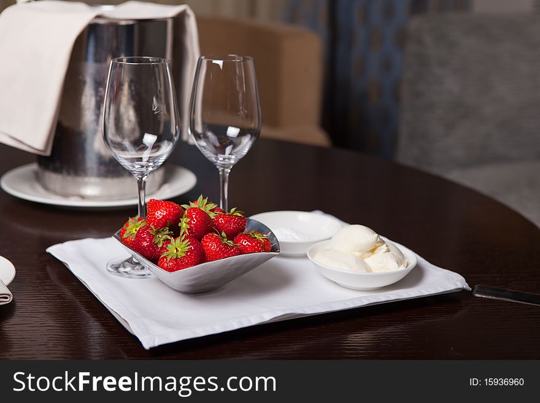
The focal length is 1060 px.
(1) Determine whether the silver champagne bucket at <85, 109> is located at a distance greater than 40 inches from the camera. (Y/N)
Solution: Y.
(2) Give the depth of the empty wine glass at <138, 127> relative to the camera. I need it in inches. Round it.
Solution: 41 inches.
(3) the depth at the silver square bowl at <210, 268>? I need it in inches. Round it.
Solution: 38 inches.
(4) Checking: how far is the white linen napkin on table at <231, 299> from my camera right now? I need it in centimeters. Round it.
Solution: 99 centimeters.
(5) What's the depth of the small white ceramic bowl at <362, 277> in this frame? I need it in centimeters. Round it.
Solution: 100 centimeters.
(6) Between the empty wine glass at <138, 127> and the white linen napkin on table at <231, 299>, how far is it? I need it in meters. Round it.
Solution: 0.19 meters.
